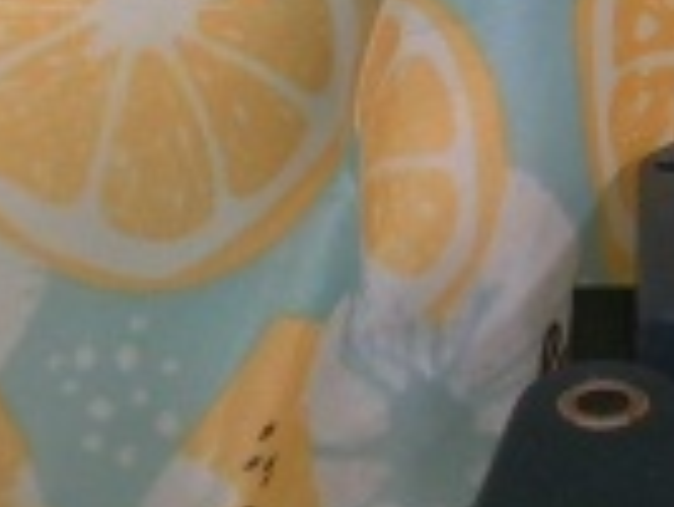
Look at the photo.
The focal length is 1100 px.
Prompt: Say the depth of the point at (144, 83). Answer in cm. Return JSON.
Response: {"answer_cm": 10.1}

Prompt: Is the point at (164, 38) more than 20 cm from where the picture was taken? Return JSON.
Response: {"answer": false}

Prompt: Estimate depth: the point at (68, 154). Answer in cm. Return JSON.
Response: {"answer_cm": 9.8}

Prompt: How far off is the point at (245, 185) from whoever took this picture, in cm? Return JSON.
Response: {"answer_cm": 10.3}

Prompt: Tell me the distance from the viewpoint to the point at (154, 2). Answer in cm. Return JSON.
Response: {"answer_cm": 10.2}

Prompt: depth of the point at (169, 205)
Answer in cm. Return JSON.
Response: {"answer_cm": 10.0}

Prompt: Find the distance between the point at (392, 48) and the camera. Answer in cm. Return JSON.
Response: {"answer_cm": 10.3}

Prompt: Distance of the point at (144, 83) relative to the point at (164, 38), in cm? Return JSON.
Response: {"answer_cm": 0.5}

